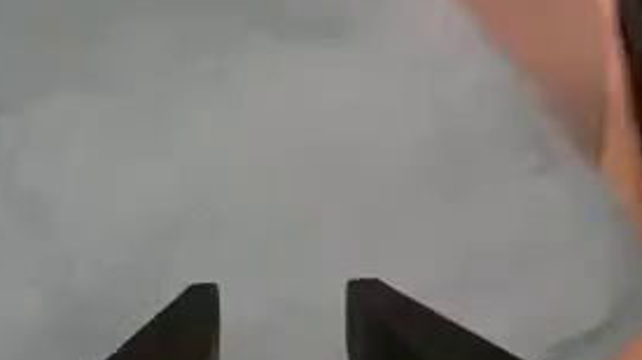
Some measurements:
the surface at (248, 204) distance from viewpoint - 157 mm.
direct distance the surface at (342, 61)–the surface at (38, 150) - 73 mm.
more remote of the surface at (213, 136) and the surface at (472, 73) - The surface at (472, 73).
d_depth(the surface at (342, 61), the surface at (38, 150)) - 31 mm.
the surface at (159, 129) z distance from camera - 158 mm.
